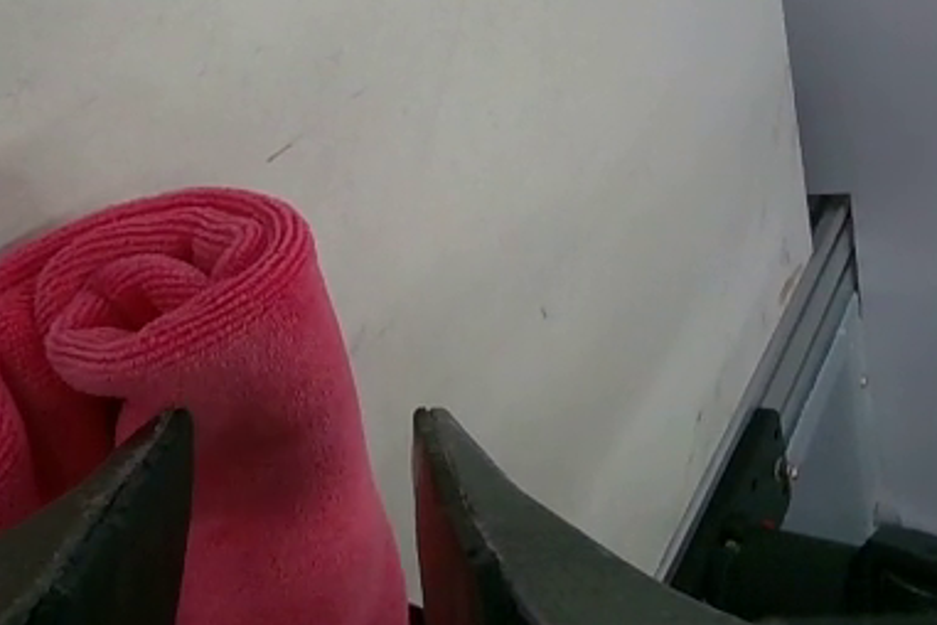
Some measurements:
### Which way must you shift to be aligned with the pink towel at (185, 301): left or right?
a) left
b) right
a

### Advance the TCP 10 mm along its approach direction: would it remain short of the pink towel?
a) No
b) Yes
b

